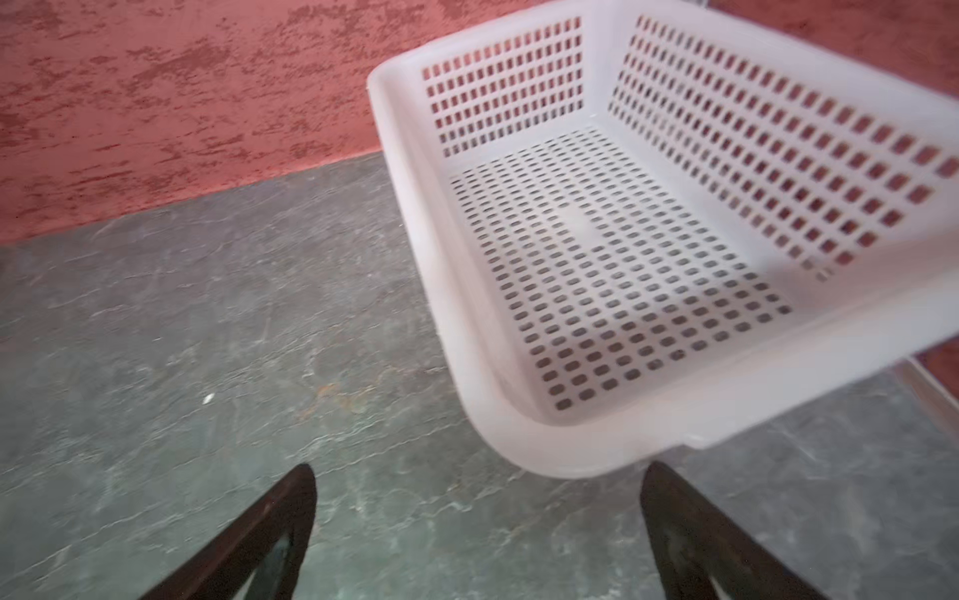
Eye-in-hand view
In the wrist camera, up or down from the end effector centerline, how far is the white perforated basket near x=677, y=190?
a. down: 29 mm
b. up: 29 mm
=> b.
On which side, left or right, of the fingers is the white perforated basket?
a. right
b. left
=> a.
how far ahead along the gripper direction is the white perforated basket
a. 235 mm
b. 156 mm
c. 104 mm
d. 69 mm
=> a.
